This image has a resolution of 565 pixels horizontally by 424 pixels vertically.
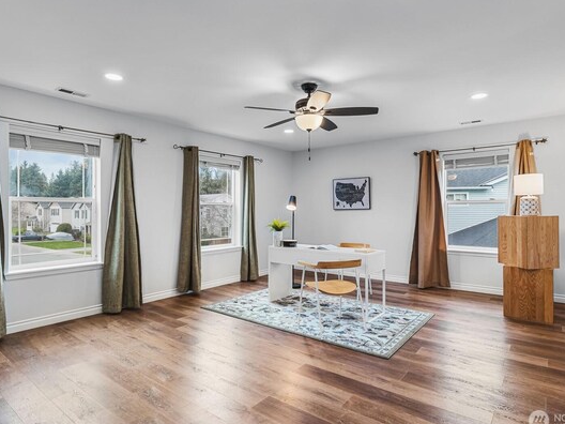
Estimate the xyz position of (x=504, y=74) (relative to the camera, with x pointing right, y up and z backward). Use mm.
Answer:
(2045, 1267, -3169)

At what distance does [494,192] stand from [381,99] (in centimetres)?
268

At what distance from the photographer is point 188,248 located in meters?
5.16

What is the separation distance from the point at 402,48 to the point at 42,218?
406 centimetres

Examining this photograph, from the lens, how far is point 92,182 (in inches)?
169

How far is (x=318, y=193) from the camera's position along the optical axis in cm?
701

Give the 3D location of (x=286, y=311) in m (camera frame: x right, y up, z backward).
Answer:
(0.05, -1.22, -4.29)

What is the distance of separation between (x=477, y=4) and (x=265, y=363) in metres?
2.95

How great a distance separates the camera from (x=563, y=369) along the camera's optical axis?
8.91 ft

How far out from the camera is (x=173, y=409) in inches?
87.9

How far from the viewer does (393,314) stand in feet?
13.5

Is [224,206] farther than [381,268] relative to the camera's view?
Yes

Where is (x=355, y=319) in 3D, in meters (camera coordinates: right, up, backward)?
(0.83, -1.21, -3.93)

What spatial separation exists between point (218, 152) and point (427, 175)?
3.41 metres

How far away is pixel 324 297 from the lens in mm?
4893

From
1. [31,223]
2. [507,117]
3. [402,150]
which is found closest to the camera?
[31,223]

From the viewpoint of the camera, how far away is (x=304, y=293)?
5.07 metres

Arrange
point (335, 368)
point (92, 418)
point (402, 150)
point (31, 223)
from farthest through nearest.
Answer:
point (402, 150) → point (31, 223) → point (335, 368) → point (92, 418)

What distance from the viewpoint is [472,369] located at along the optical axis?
2.74 m

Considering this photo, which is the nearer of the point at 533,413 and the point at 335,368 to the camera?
the point at 533,413

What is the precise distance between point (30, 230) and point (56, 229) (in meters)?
0.25

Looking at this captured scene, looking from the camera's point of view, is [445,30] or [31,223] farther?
[31,223]

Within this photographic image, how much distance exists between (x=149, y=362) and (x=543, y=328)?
393 centimetres
